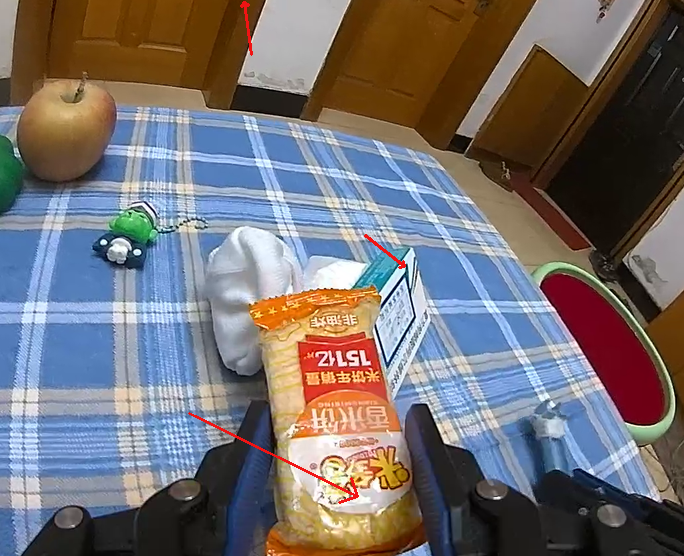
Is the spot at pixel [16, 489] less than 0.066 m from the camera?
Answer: no
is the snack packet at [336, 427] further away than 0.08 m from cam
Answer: yes
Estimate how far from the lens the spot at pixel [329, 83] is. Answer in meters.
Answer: about 1.774 m
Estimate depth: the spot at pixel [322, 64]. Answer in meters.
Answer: about 1.675 m
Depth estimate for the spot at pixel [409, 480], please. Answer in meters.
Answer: about 0.100 m
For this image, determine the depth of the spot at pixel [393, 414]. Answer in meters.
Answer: about 0.112 m
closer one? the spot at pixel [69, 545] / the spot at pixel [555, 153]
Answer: the spot at pixel [69, 545]
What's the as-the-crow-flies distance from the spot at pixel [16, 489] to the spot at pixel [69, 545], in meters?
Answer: about 0.089 m
